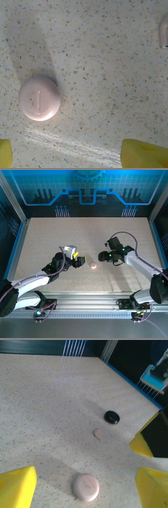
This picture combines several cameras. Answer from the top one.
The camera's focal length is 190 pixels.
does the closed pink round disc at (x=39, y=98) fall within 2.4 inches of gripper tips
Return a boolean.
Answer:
false
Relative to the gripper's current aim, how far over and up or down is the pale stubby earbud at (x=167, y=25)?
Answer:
3.5 inches to the right and 1.7 inches up should do it.
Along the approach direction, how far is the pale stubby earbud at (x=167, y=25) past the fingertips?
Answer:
Roughly 3.8 inches.
